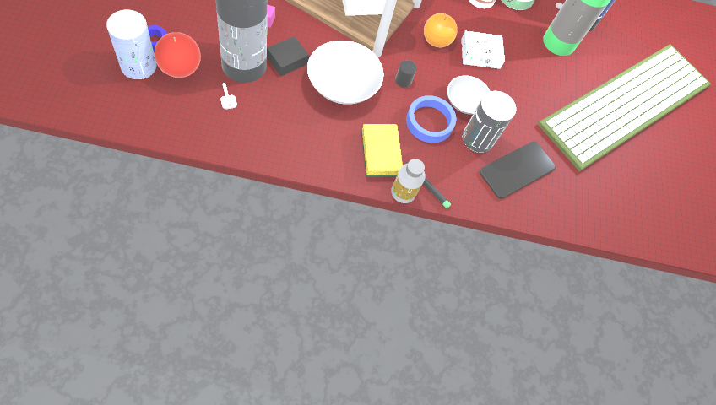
distance camera to the box at pixel <482, 50> (cm): 124
Euclidean the can at pixel <132, 44>–the box at pixel <482, 50> (cm): 70
the bowl at pixel <344, 72>–the bottle at pixel <409, 181> distance (cm): 31
the can at pixel <132, 44> range from camera (cm): 103
dist the spot at pixel <376, 216> to the spot at pixel <10, 97> (cm): 100
